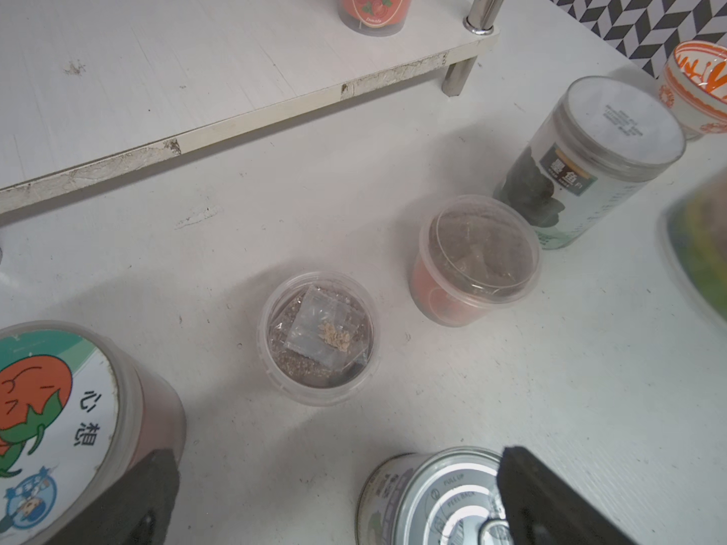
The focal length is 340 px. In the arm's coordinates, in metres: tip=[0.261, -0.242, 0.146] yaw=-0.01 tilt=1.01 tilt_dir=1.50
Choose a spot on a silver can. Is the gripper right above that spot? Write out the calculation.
Silver can: pixel (431, 497)
Going straight down, the gripper lands at: (302, 468)
Error right in the picture ≈ 0.051 m
Error up in the picture ≈ -0.010 m
Picture right, in the arm's axes = (cos(yaw), sin(yaw)) = (cos(-0.01), sin(-0.01)) = (1.000, -0.010)
Picture up, in the arm's axes = (-sin(yaw), cos(yaw)) = (0.010, 1.000)
Move = error right * picture right + error up * picture up = 0.051 * (1.000, -0.010) + (-0.010) * (0.010, 1.000) = (0.051, -0.011) m
Goal = tip + move = (0.261, -0.242) + (0.051, -0.011) = (0.312, -0.253) m
Length of the move = sqrt(0.051^2 + (-0.011)^2) = 0.052 m
Lined up (within 0.02 m)? 0.052 >= 0.02, so no
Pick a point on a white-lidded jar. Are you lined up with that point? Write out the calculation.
White-lidded jar: pixel (609, 139)
Going straight down, the gripper lands at: (302, 468)
Error right in the picture ≈ 0.195 m
Error up in the picture ≈ 0.179 m
Picture right, in the arm's axes = (cos(yaw), sin(yaw)) = (cos(-0.01), sin(-0.01)) = (1.000, -0.010)
Picture up, in the arm's axes = (-sin(yaw), cos(yaw)) = (0.010, 1.000)
Move = error right * picture right + error up * picture up = 0.195 * (1.000, -0.010) + 0.179 * (0.010, 1.000) = (0.197, 0.177) m
Goal = tip + move = (0.261, -0.242) + (0.197, 0.177) = (0.458, -0.065) m
Length of the move = sqrt(0.197^2 + 0.177^2) = 0.265 m
Lined up (within 0.02 m)? 0.265 >= 0.02, so no
